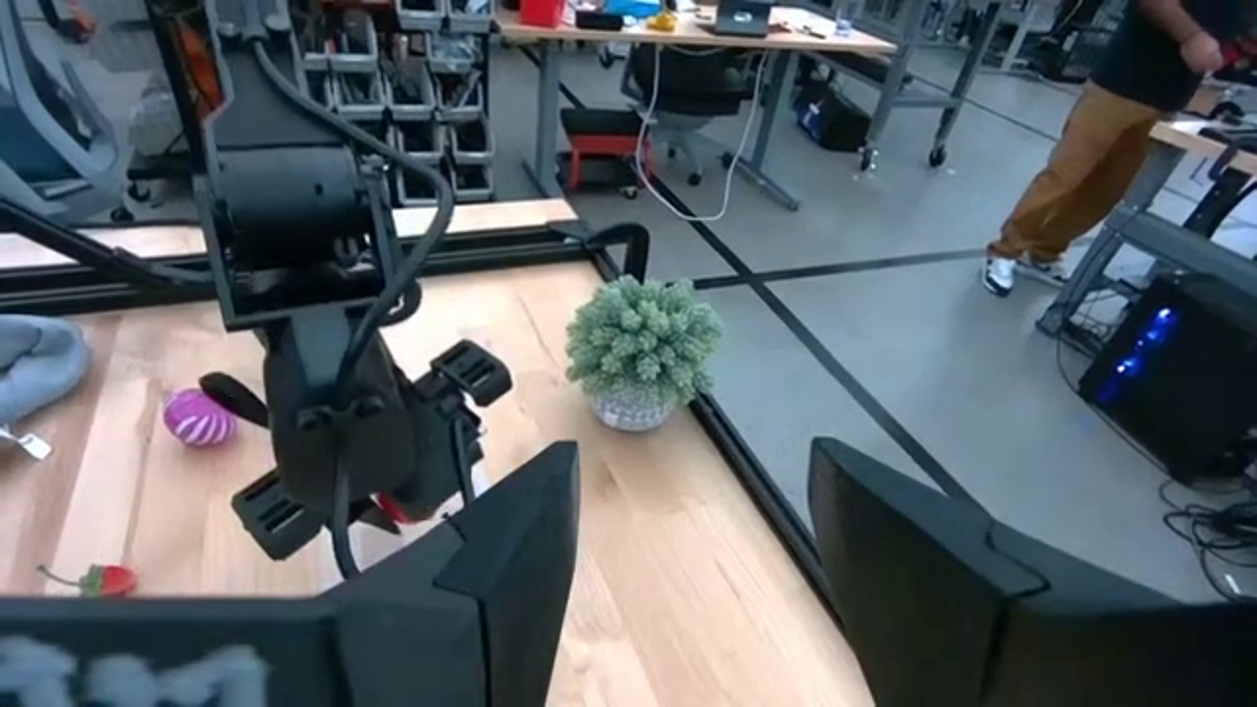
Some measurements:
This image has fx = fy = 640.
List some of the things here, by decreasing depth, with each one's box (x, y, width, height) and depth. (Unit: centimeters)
- black bag: [793, 81, 77, 72]; 383.2 cm
- red step stool: [560, 108, 92, 82]; 286.9 cm
- black office chair: [621, 45, 131, 140]; 286.7 cm
- gray storage bin: [450, 165, 43, 37]; 247.3 cm
- gray storage bin: [446, 116, 49, 49]; 240.3 cm
- gray storage bin: [393, 122, 53, 41]; 226.7 cm
- gray storage bin: [434, 71, 51, 51]; 222.0 cm
- gray storage bin: [385, 57, 51, 65]; 219.1 cm
- gray storage bin: [330, 12, 49, 61]; 203.1 cm
- black computer tower: [1078, 275, 179, 208]; 196.6 cm
- black office chair: [0, 2, 122, 220]; 184.4 cm
- gray plush toy: [0, 314, 90, 112]; 57.0 cm
- green potted plant: [566, 277, 157, 155]; 55.9 cm
- purple striped ball: [163, 389, 73, 59]; 52.7 cm
- red strawberry: [37, 564, 100, 33]; 43.2 cm

